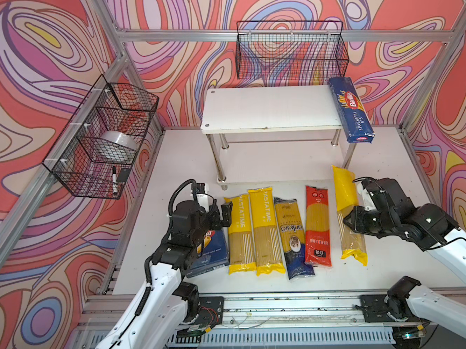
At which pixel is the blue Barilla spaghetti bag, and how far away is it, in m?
(359, 131), 0.692 m
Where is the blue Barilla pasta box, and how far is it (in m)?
(213, 252), 0.792 m
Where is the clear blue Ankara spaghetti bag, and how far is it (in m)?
(298, 261), 0.818 m
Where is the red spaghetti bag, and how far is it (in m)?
(318, 241), 0.854 m
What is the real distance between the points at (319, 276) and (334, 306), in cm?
9.1
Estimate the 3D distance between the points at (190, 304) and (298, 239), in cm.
37.7
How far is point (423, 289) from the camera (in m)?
0.640
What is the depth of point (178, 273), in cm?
55.3
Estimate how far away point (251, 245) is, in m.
0.861
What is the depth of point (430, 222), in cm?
49.5
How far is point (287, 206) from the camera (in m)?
0.945
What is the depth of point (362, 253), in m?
0.666
